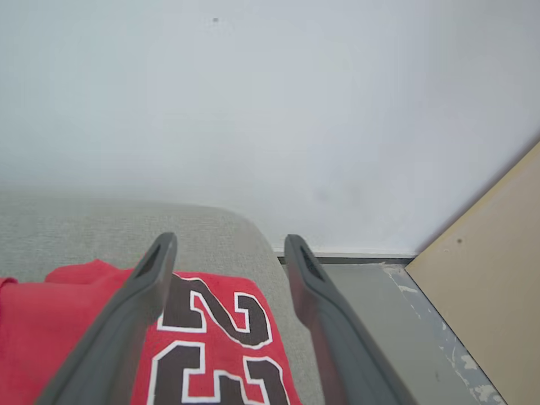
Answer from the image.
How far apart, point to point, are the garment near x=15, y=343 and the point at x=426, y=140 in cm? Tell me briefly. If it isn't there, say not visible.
Straight line: 79.1 cm.

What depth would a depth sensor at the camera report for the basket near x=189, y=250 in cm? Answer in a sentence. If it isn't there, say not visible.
not visible

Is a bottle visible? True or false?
False

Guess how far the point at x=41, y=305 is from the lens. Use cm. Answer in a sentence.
It's 16.3 cm away.

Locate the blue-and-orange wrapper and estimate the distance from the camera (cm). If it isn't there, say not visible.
not visible

